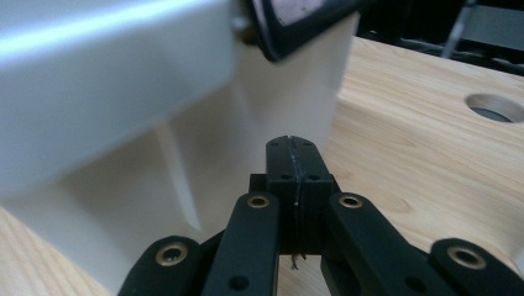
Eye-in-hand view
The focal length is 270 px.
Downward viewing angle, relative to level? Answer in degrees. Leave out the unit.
43
